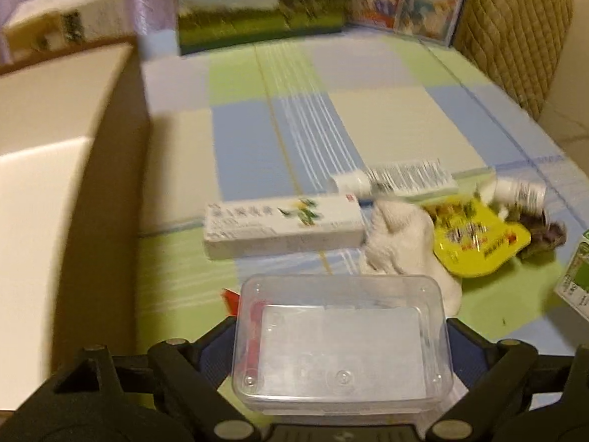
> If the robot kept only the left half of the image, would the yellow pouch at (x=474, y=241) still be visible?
No.
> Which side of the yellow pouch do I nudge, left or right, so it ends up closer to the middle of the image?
Right.
